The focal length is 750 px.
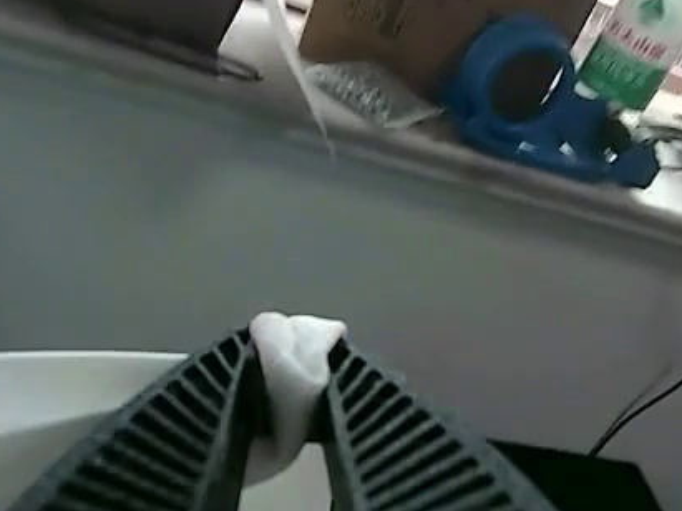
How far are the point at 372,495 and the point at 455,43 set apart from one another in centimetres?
48.0

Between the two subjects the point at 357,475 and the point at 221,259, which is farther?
the point at 221,259

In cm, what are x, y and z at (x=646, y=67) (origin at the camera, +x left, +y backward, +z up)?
(-23.2, -57.4, 14.3)

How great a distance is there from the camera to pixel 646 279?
0.607m

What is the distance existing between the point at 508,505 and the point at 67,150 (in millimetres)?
463

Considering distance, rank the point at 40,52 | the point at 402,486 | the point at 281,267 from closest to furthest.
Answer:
the point at 402,486 → the point at 40,52 → the point at 281,267

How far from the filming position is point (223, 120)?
1.618 ft

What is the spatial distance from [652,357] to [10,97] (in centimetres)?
54.4

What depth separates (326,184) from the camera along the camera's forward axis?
1.742 ft

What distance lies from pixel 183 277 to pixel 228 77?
162 mm

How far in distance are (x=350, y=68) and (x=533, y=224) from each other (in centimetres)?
17.9

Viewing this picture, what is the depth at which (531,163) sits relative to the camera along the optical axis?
1.755ft

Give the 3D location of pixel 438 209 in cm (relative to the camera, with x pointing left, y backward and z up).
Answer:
(-7.2, -55.2, 3.3)

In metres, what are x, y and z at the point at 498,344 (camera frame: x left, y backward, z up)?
(-0.130, -0.635, -0.073)

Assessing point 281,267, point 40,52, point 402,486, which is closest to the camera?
point 402,486

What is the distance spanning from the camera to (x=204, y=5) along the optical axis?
1.534 feet

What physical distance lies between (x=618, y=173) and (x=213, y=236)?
29.8 cm

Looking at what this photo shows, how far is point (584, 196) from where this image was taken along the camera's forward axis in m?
0.548

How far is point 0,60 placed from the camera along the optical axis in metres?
0.455

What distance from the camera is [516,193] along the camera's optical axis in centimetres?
54.0

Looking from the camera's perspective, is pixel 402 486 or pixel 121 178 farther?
pixel 121 178

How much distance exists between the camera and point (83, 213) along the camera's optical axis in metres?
0.526
